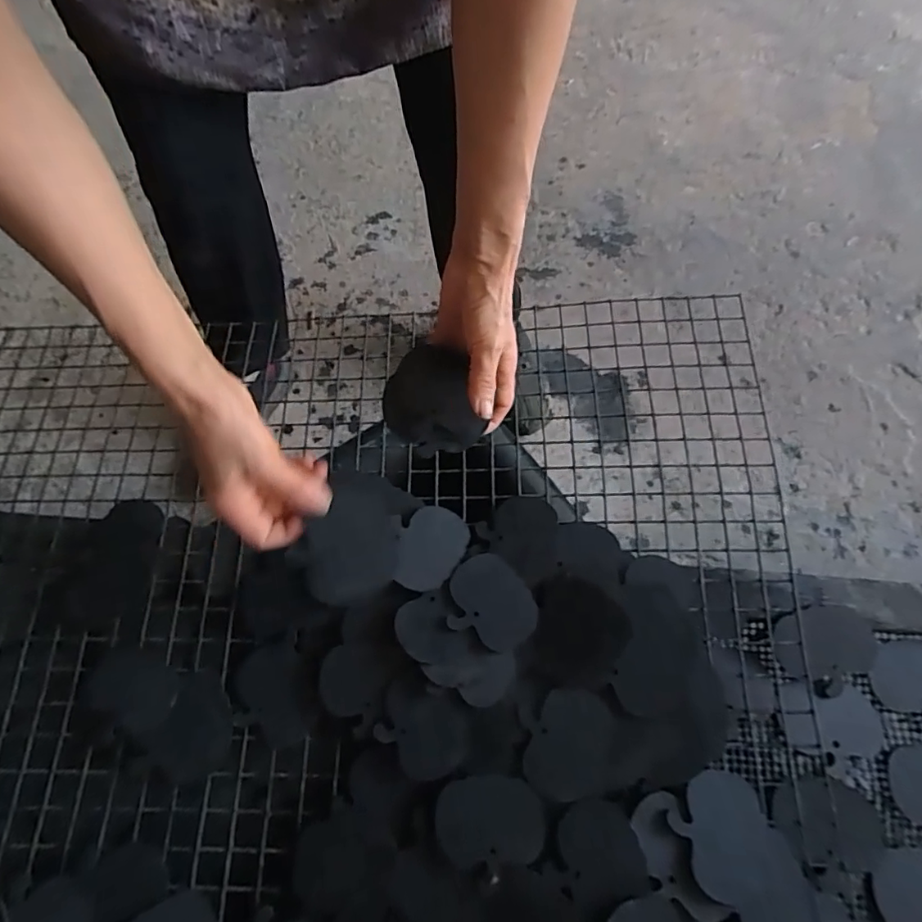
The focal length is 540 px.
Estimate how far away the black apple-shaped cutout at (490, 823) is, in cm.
39.9
